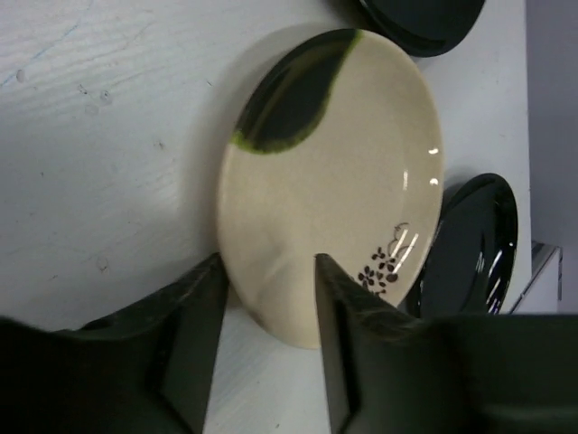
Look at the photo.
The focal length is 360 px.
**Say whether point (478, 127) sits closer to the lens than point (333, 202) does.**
No.

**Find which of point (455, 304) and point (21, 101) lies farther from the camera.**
point (455, 304)

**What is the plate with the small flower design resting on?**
It is resting on a white, scuffed tabletop.

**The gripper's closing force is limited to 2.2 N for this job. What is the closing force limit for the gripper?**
2.2 N

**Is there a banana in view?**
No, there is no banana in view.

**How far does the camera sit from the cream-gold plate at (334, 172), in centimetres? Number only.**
18.2

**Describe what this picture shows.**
A cream plate with a dark green-edged patch and a small flower design sits on a scuffed white surface between two black dishes, with dark gripper fingers in the foreground.

